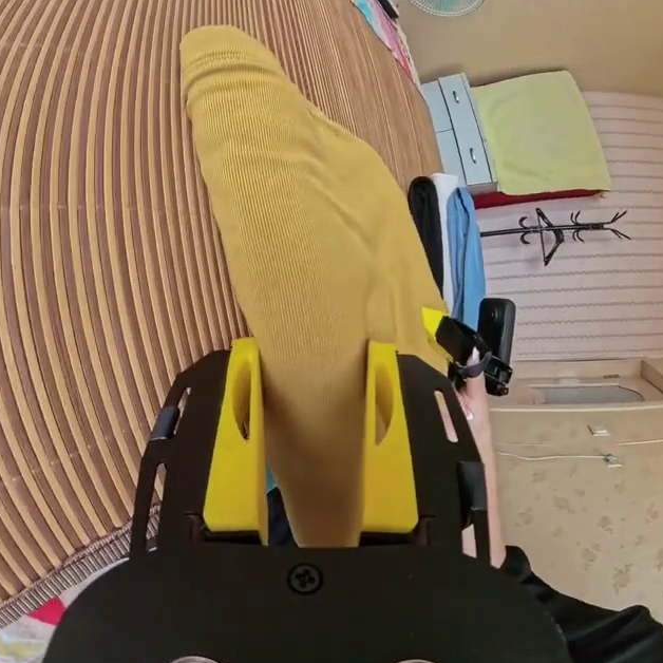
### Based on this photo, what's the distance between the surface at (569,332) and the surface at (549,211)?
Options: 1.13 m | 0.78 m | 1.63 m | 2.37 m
1.13 m

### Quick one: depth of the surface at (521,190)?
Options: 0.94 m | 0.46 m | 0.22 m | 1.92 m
1.92 m

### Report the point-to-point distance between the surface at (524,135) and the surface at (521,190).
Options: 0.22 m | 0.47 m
0.47 m

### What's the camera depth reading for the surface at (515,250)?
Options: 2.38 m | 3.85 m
2.38 m

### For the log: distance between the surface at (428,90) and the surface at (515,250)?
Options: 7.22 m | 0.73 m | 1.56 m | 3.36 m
1.56 m

